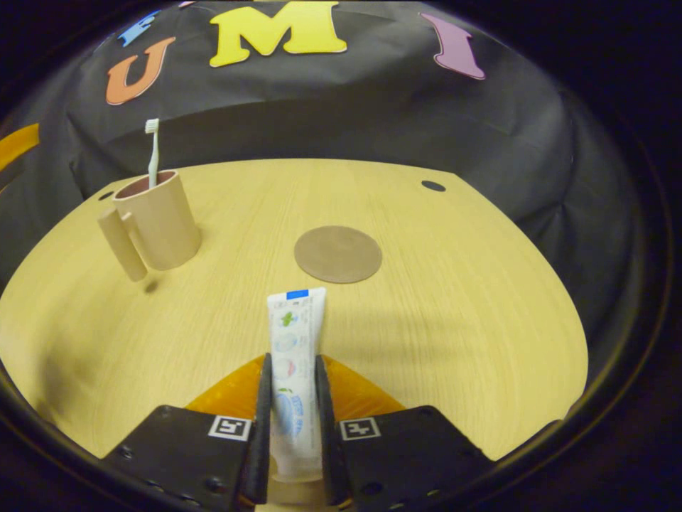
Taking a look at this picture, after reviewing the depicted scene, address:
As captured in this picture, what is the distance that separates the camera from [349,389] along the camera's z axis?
95 millimetres

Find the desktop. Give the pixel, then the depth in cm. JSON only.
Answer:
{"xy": [453, 306], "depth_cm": 19.6}

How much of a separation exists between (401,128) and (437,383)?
0.573m

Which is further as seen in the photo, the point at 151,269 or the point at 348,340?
the point at 151,269

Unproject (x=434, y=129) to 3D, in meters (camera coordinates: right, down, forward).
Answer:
(0.255, -0.357, 0.456)

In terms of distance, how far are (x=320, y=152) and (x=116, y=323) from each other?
56.2 centimetres

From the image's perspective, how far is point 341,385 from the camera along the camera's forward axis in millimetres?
99

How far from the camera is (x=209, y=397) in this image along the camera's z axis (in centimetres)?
7.2

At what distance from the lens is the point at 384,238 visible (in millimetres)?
268

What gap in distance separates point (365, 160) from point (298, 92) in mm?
260

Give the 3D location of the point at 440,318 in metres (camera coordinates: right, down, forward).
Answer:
(0.091, 0.061, 0.183)

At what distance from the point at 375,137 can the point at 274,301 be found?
1.694 ft

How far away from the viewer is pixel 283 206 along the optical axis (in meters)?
0.312

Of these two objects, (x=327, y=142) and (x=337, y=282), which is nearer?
(x=337, y=282)

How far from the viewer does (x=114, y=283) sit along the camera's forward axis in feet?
0.527

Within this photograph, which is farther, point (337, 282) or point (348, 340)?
point (337, 282)

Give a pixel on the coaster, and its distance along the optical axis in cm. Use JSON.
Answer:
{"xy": [338, 254], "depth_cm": 23.7}

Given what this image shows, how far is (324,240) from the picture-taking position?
0.252 metres

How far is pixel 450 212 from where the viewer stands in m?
0.353
